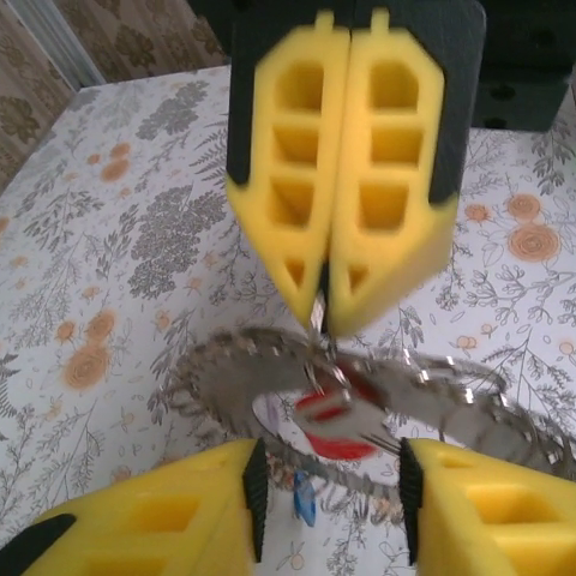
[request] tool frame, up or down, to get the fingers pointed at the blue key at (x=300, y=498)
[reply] Down
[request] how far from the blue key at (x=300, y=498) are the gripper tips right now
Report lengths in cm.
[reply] About 23.2 cm
